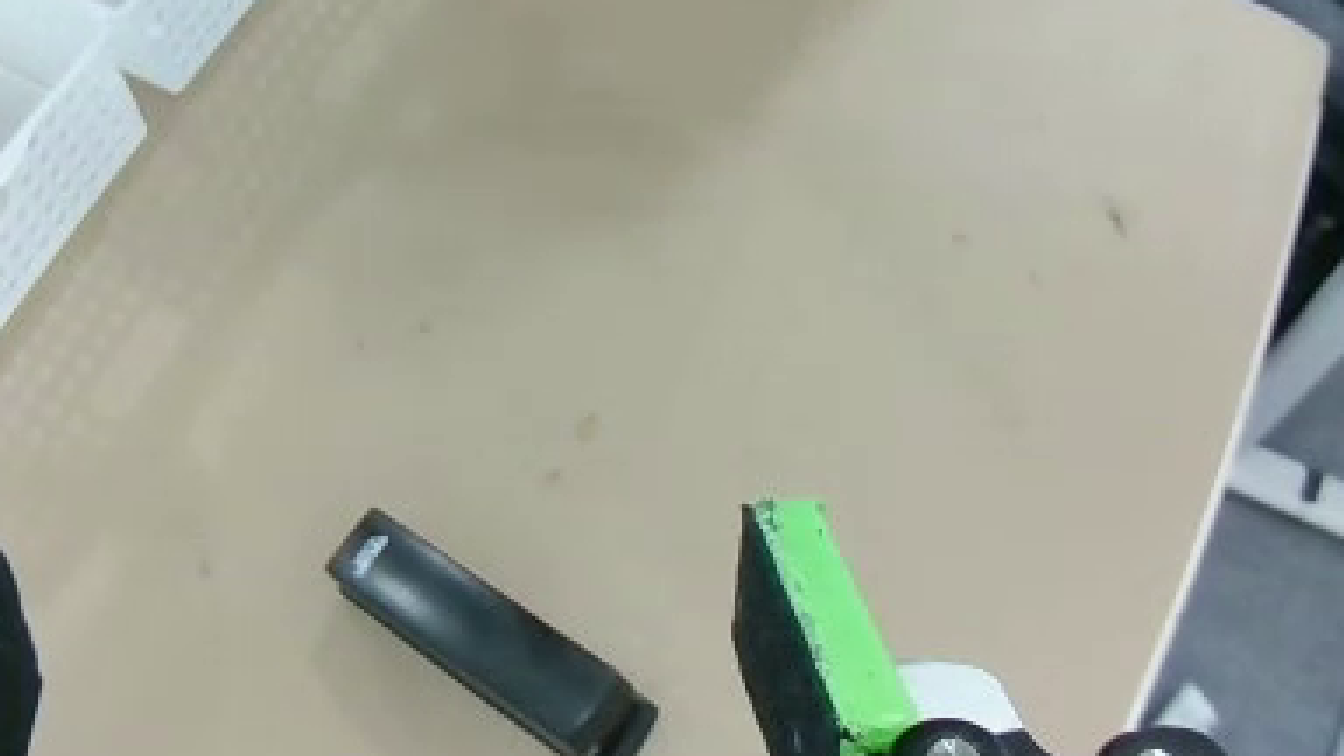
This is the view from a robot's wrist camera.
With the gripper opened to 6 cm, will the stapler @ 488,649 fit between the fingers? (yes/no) Yes
